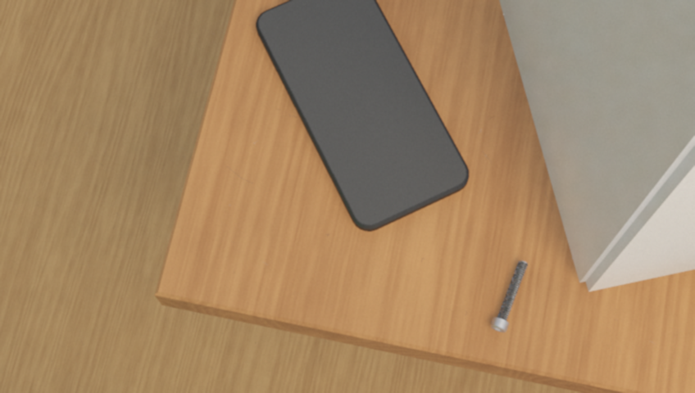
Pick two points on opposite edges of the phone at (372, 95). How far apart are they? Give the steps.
True span ≈ 7.3 cm
Edges: (305, 129), (416, 73)
Span in the image = √((416 - 305)² + (129 - 73)²) = 124 px
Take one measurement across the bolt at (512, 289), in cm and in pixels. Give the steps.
True span ≈ 4.2 cm
Edges: (497, 330), (524, 261)
Span in the image = √((524 - 497)² + (330 - 261)²) = 74 px
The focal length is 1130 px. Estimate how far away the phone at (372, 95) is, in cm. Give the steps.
Depth = focal length × true span / span in the image = 1130 × 7.3 / 124 = 66.5 cm
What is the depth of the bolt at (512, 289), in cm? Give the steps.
Depth = focal length × true span / span in the image = 1130 × 4.2 / 74 = 64.1 cm
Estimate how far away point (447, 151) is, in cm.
65.0
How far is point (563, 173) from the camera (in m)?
0.621
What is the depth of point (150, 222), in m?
1.371
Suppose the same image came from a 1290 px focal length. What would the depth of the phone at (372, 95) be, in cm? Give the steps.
Depth = focal length × true span / span in the image = 1290 × 7.3 / 124 = 75.9 cm
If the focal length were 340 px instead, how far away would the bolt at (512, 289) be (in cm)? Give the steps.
Depth = focal length × true span / span in the image = 340 × 4.2 / 74 = 19.3 cm
